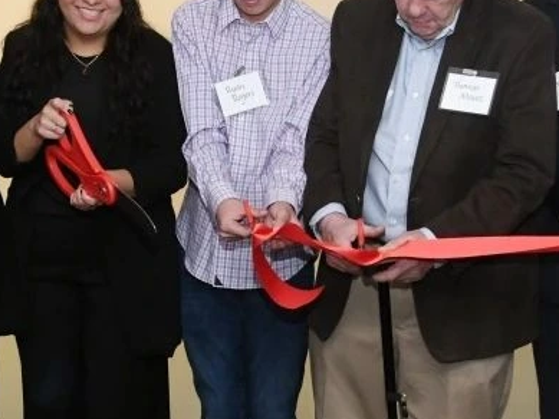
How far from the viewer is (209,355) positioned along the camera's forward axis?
3.62m

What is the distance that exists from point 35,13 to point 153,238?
610 millimetres

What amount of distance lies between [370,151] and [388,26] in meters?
0.30

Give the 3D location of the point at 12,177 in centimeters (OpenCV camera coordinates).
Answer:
(-65, -8, 359)

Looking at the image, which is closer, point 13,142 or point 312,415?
point 13,142

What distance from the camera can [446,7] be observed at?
320cm

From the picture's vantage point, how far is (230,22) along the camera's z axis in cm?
349

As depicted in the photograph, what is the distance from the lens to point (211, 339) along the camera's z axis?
3.61 m

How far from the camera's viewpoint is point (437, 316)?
3349 mm

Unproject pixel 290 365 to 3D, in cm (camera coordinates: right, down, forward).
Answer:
(3, 38, 362)

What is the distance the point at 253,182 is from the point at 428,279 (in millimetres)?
479

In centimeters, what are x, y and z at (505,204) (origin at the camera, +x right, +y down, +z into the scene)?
(49, -1, 323)

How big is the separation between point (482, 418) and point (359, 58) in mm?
885

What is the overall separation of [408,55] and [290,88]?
0.30 meters

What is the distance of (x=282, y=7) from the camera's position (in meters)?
3.50

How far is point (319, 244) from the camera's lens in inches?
129

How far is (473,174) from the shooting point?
3.31 meters

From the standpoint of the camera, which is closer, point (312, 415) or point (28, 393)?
point (28, 393)

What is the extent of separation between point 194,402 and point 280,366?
1.15m

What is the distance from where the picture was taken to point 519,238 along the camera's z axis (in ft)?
10.8
